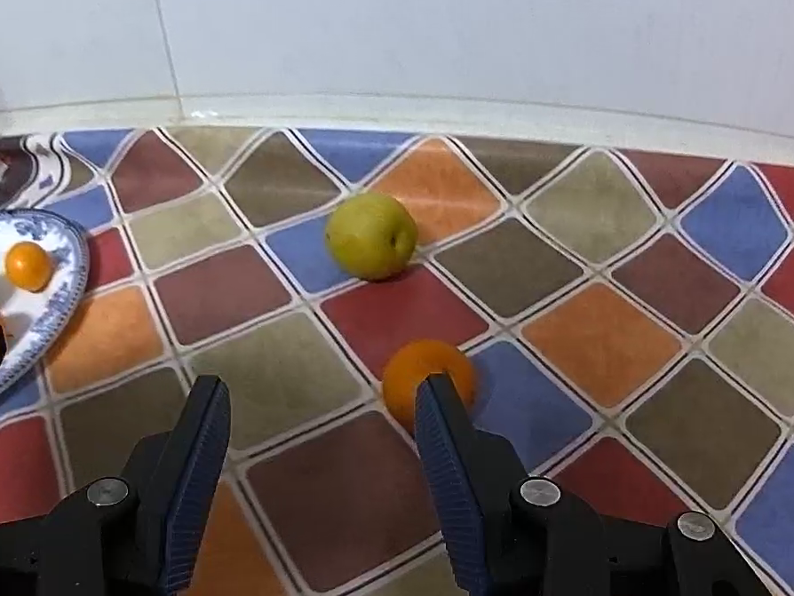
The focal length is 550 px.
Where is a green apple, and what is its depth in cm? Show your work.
Pixel: (370, 236)
Edges: (340, 204), (404, 267)
Apparent span = sqrt((404 - 340)^2 + (267 - 204)^2) = 90 px
Real span ≈ 4.9 cm
Depth = focal length * real span / apparent span = 550 * 4.9 / 90 = 29.9 cm
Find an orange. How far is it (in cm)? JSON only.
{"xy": [415, 361], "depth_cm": 22.1}
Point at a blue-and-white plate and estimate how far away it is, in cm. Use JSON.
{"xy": [35, 317], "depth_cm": 30.0}
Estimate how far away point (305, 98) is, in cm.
38.4
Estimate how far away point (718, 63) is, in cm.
28.1
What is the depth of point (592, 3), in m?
0.289
